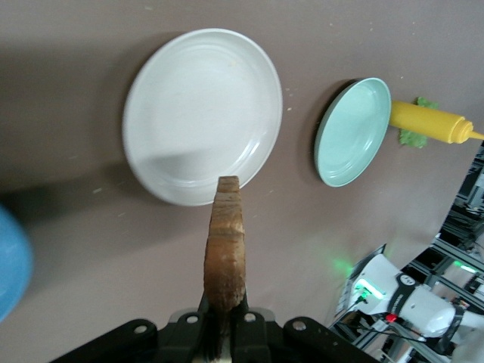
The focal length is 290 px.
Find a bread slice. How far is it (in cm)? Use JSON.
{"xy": [224, 266], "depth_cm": 12.8}
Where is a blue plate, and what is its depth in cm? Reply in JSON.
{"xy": [16, 252], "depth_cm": 26.8}
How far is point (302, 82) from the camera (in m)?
0.424
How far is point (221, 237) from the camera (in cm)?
14.3
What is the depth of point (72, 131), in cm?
27.0
